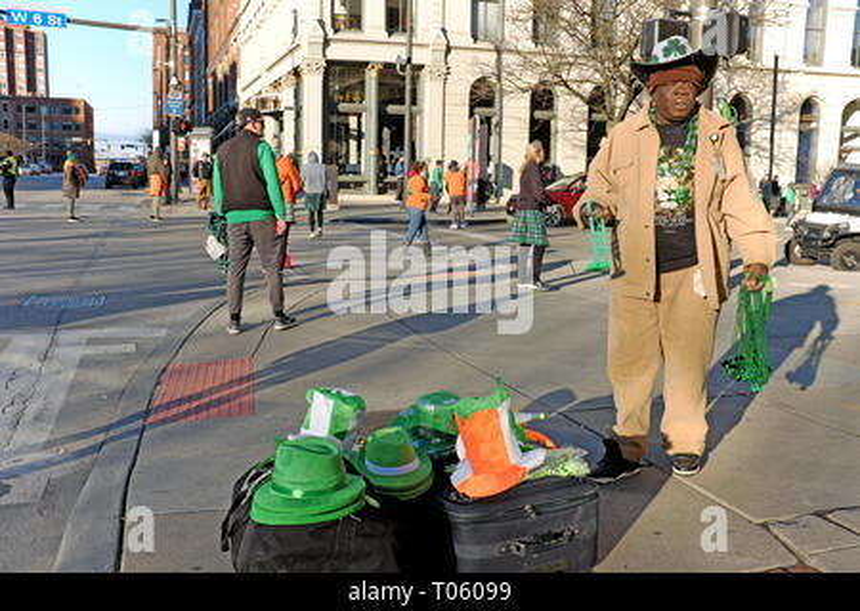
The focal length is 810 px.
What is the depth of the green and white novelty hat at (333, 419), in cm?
337.7
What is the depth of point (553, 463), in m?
3.184
